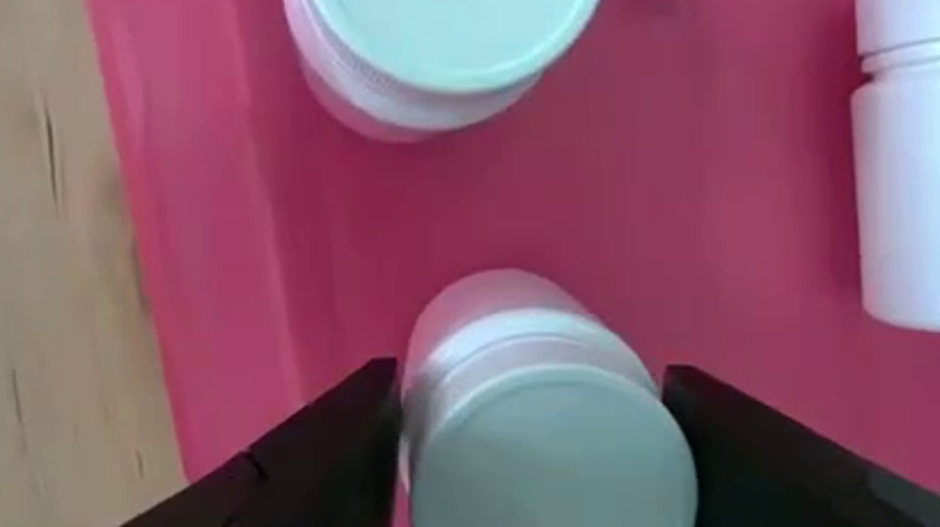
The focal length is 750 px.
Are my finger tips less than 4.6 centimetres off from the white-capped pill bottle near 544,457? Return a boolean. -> True
